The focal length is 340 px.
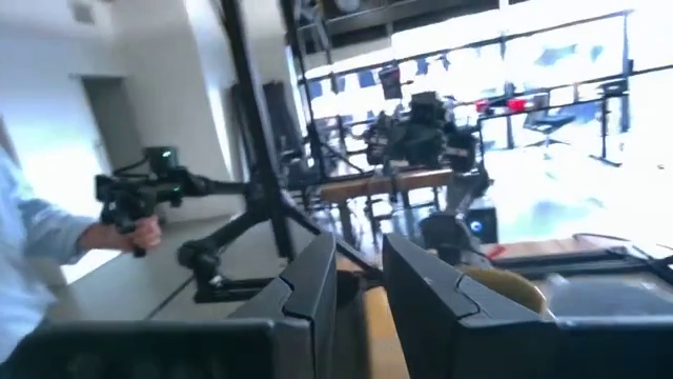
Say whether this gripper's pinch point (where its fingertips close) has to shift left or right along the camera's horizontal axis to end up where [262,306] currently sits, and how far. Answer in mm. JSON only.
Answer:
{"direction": "left", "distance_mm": 24}

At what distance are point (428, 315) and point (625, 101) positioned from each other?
5326 mm

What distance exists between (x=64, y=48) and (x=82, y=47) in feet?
0.73

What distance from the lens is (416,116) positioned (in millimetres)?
596

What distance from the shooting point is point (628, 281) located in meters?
0.60

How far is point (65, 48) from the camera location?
11.753 feet

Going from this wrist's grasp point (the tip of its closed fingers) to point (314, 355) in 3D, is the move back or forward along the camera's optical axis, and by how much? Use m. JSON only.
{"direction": "back", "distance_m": 0.051}

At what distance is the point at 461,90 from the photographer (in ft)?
14.14

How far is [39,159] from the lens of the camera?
125.90 inches

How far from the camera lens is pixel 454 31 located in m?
4.16

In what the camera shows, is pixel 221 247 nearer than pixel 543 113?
Yes

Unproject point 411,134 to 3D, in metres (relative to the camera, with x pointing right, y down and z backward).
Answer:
(0.129, -0.097, -0.586)

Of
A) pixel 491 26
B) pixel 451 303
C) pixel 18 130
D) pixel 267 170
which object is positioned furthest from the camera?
pixel 491 26

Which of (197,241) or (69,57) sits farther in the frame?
(69,57)

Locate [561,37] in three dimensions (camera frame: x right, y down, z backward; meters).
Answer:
(2.673, -1.823, -4.013)

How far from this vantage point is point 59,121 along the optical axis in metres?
3.43

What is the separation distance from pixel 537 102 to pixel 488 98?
0.59 meters

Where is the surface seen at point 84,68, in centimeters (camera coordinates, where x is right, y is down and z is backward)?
(-281.0, -135.7, -376.3)

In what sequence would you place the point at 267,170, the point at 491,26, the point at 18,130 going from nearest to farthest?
the point at 267,170 → the point at 18,130 → the point at 491,26

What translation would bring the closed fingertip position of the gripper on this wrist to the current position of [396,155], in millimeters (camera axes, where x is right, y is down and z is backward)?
(92, -79, -472)

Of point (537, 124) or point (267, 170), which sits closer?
point (267, 170)

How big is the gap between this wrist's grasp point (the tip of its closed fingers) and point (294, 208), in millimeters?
655

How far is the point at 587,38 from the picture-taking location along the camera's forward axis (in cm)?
396.9

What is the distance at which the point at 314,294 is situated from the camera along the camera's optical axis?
65 mm

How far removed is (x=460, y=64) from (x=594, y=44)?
1.52 m

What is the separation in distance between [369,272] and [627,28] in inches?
193.57

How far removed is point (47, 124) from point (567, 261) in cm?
429.0
